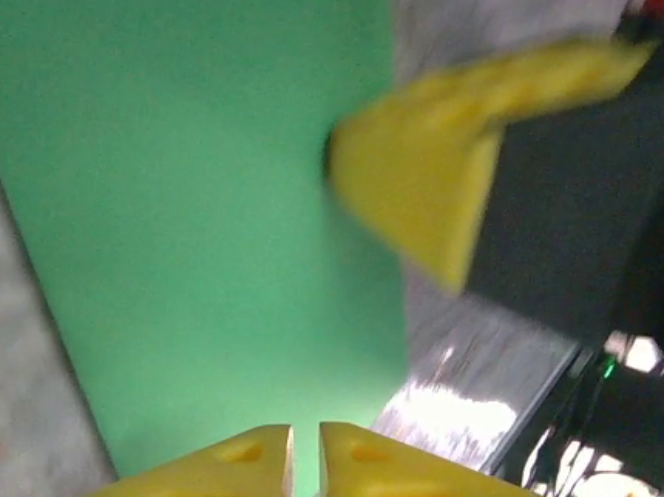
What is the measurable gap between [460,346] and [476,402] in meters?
0.044

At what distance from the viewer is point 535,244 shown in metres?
0.120

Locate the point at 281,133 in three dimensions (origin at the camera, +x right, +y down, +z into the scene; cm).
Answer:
(-1.1, -2.4, 12.6)

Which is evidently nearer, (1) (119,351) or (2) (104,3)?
(2) (104,3)

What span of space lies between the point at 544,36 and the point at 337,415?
15.0cm

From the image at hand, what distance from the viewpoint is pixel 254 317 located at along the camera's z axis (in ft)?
0.445

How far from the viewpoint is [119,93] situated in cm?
9.5

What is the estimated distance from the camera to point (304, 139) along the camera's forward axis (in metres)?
0.133

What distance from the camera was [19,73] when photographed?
8.1 cm

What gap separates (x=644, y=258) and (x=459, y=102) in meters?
0.049

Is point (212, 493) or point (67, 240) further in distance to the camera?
point (67, 240)

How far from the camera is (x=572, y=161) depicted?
0.111 m

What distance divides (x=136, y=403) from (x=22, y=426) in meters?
0.023

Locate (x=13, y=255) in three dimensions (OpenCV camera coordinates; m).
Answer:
(-0.048, 0.001, 0.088)

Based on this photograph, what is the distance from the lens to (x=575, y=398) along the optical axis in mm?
369

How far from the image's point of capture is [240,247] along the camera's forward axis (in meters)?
0.126

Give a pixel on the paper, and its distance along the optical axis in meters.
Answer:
(179,121), 0.105 meters

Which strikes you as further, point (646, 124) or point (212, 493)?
point (646, 124)
